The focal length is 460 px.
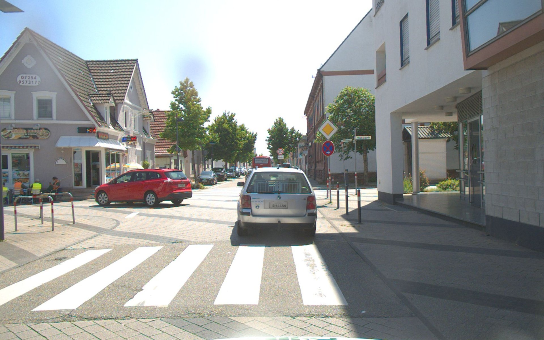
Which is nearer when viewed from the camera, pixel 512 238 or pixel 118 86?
pixel 512 238

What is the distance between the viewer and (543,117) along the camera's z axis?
23.5ft

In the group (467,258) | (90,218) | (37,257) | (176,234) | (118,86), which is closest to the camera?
(467,258)

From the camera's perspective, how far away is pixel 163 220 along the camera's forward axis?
43.7 ft

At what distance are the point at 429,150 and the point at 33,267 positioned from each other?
29.9 meters

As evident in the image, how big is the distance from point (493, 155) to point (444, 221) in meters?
2.80

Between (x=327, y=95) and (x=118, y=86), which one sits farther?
(x=327, y=95)

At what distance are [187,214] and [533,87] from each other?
34.0 feet

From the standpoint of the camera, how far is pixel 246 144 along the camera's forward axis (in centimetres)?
7779

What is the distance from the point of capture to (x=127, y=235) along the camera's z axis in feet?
35.7

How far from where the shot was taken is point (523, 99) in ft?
25.4

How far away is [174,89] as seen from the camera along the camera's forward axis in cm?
4010

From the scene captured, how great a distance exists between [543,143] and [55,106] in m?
25.7

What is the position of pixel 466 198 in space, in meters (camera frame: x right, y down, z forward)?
(5.90, 0.94, 14.24)

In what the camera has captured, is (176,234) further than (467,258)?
Yes

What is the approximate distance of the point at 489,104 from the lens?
894 cm

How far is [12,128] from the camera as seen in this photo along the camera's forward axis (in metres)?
24.9

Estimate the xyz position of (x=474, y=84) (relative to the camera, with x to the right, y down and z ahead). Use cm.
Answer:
(487, -193, 1123)

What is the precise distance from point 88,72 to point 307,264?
30.3 metres

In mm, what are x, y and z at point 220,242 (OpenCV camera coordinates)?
(-1111, 1431, 9146)

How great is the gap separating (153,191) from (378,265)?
1290 centimetres

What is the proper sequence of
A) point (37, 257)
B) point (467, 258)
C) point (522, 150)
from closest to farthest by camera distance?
point (467, 258)
point (522, 150)
point (37, 257)

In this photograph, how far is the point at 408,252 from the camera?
759cm
